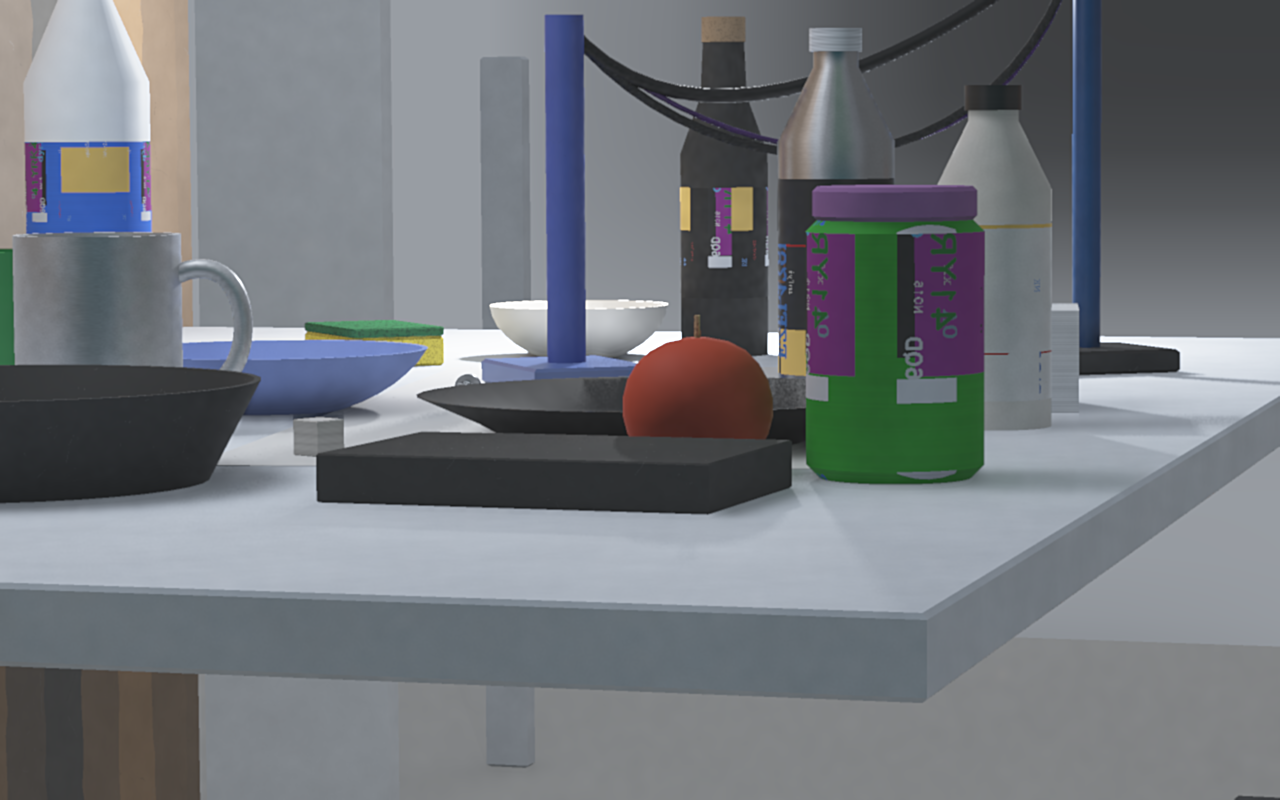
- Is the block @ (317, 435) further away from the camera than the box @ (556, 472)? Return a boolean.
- True
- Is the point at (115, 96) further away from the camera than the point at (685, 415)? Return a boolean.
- True
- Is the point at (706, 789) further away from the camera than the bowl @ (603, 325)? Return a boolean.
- True
